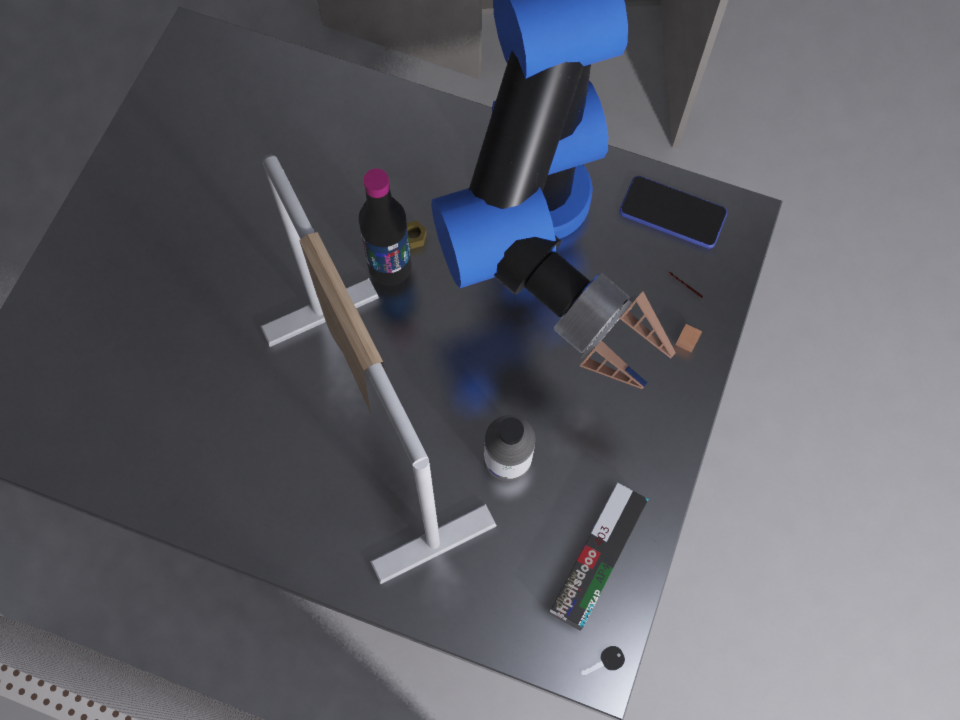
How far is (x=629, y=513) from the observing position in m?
1.300

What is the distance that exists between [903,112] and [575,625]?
158.2cm

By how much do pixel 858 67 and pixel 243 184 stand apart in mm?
1512

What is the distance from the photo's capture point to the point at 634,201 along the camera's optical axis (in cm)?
148.9

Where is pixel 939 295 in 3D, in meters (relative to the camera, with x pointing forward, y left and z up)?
(2.155, -0.940, 0.132)

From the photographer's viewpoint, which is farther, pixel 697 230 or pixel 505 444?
pixel 697 230

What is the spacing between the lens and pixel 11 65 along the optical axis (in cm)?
233.6

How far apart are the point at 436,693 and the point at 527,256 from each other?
98.9 centimetres

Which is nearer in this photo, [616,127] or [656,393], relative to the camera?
[656,393]

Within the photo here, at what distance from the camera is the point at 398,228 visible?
131.9 centimetres

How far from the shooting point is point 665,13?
2.340 meters

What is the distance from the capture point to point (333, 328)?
3.566 feet

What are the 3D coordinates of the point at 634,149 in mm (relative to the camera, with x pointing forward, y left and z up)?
(2273, -333, 454)

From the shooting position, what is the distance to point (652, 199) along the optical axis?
4.891 feet

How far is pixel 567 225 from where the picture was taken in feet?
4.748

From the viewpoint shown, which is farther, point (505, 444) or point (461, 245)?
point (505, 444)

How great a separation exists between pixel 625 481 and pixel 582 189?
411 mm
